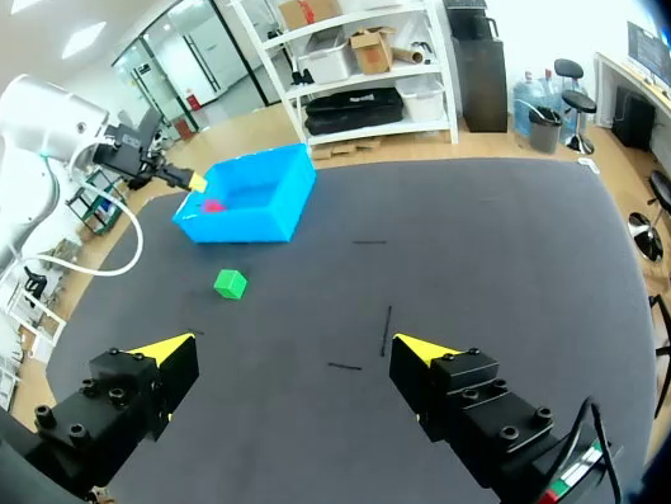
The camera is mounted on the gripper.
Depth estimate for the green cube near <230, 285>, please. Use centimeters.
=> 33.9 centimeters
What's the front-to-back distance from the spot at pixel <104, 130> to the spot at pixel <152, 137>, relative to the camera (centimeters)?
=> 6.2 centimeters
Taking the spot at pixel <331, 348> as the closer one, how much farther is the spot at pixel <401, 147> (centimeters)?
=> 145.8 centimeters
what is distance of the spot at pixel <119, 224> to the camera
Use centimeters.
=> 266.0 centimeters
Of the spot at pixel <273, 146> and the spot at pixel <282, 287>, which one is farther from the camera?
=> the spot at pixel <273, 146>
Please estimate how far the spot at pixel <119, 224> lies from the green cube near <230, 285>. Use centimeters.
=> 354.1 centimeters
